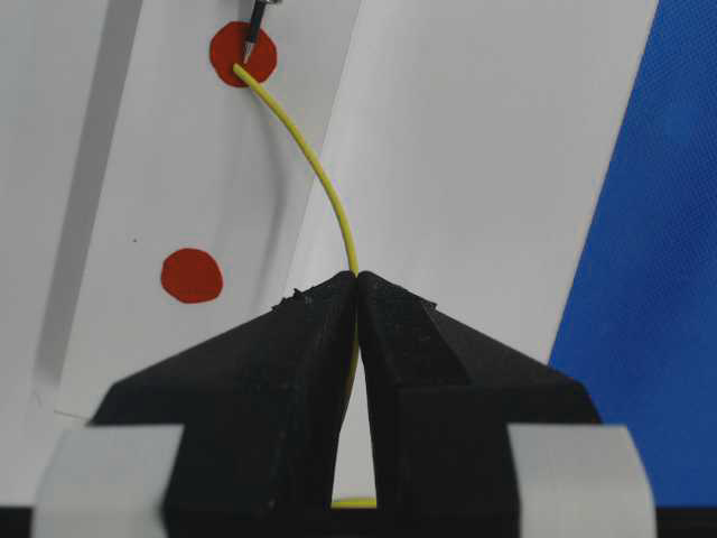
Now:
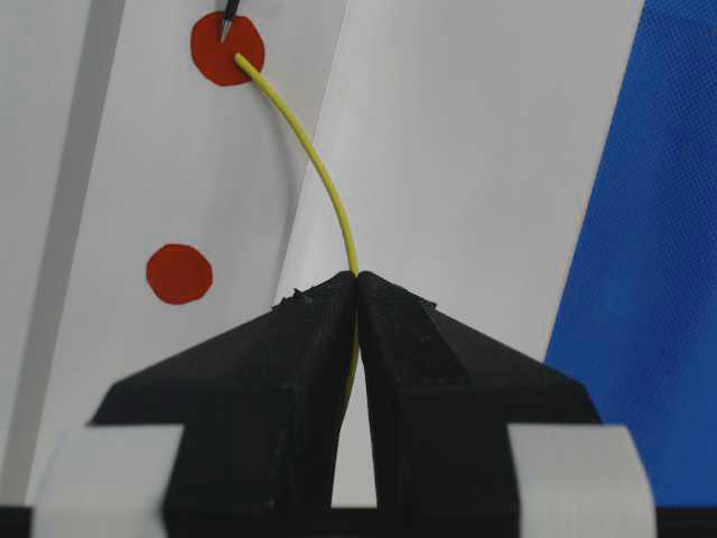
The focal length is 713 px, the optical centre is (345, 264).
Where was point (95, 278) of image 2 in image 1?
[159, 56]
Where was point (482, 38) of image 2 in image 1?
out of view
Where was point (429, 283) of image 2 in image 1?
[486, 91]
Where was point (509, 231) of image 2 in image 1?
[568, 40]
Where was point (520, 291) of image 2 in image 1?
[576, 105]
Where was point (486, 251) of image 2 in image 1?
[545, 60]
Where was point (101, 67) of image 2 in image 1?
out of view
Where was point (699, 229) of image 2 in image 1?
out of view
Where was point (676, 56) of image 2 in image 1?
out of view
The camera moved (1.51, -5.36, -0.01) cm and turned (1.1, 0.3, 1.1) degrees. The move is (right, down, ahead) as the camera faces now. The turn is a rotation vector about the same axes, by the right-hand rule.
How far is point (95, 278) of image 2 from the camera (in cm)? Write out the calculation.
Match in image 1: (159, 56)
Lens distortion: small
With the camera's turn undone = (159, 56) rotated by (-1.1, -0.3, -1.1) degrees = (152, 74)
Parallax in y = 74 - 278 = -204 px
Pixels from centre = 74 - 264 = -190 px
Depth = (focal length · move down - pixels from centre · move ahead) / parallax = (713 · (-5.36) - (-190) · (-0.01)) / (-204) = (-3821.68 - 1.9) / (-204) = -3823.58 / (-204) = 18.7 cm
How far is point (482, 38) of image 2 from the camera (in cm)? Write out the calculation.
Match in image 1: out of view, so can't triangulate
Depth by eye ≈ 19.8 cm
